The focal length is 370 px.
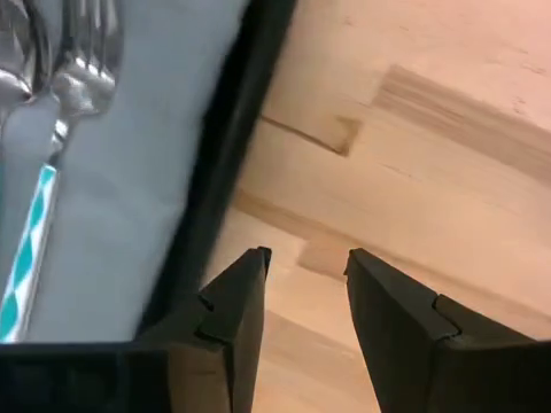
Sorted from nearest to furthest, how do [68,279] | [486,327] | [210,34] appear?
[486,327], [210,34], [68,279]

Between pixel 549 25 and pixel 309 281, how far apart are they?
0.512 feet

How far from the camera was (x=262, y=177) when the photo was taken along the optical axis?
0.585ft

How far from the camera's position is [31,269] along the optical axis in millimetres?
194

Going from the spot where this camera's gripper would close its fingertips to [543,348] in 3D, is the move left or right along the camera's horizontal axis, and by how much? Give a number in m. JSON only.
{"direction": "right", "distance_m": 0.018}

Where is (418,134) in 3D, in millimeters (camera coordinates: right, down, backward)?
(66, -33, -171)

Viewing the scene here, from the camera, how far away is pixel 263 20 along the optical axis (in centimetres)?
15.0

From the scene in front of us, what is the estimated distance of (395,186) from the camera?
0.582 ft

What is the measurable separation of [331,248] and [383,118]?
0.07 metres

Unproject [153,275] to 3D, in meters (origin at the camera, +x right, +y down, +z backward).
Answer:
(-0.063, 0.036, -0.193)

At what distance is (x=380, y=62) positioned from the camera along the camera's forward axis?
0.537 feet

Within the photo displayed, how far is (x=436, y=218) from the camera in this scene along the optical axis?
0.18 meters

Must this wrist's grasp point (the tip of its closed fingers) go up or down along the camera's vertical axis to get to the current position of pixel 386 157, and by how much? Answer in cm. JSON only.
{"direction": "up", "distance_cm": 4.1}

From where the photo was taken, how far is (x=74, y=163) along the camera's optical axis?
180mm

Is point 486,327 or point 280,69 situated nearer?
point 486,327

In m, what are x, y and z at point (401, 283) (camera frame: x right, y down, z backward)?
(0.028, 0.017, -0.082)

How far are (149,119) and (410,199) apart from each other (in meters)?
0.13

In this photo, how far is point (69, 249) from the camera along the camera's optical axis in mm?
192

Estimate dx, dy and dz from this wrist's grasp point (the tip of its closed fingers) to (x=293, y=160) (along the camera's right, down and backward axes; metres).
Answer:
(-0.003, -0.040, -0.066)

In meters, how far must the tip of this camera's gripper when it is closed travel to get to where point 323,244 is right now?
0.08

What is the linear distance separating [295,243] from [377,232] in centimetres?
4.0

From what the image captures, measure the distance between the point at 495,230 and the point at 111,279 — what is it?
0.19m

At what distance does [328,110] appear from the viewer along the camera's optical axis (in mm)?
168

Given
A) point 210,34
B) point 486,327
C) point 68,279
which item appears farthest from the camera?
point 68,279

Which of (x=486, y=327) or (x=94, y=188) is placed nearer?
(x=486, y=327)

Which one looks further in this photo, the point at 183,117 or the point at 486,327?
the point at 183,117

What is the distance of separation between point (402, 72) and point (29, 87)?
0.17 m
